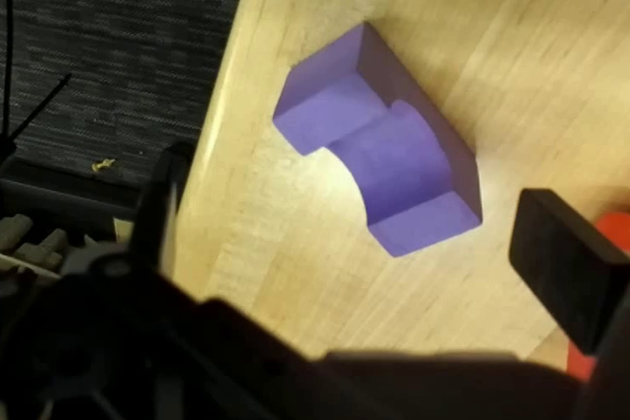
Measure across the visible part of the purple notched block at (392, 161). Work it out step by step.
Actual span ≈ 8.3 cm
Opposite edges: (308, 57), (452, 235)
Span in pixels = √((452 − 308)² + (235 − 57)²) = 229 px
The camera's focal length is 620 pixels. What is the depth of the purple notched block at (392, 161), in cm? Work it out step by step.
Distance = focal length × actual span ÷ span in pixels = 620 × 8.3 ÷ 229 = 22.5 cm
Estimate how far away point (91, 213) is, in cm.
157.1
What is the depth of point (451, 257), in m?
0.282
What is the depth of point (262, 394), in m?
0.079
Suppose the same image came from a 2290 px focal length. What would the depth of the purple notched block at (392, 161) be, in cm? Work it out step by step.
Distance = focal length × actual span ÷ span in pixels = 2290 × 8.3 ÷ 229 = 83.0 cm
